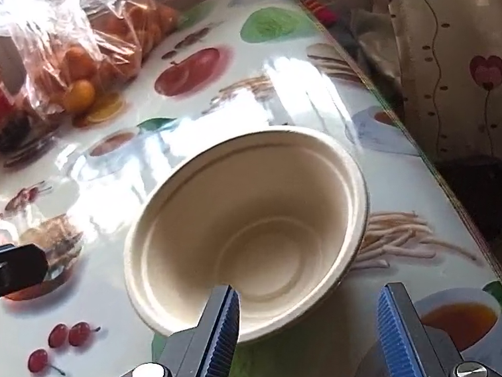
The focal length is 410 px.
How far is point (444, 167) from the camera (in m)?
0.52
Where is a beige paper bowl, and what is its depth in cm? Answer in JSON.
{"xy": [250, 223], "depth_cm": 25.1}
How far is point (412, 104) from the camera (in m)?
0.48
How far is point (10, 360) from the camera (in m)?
0.23
